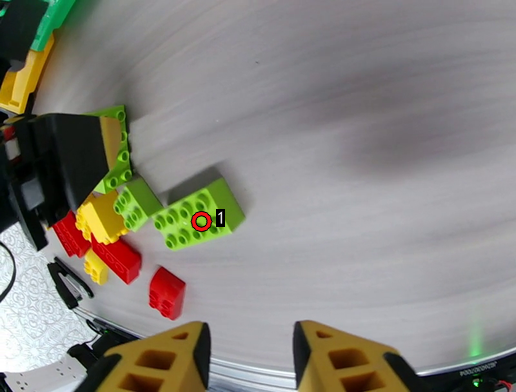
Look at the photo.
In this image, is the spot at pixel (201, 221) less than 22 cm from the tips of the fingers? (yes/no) Yes
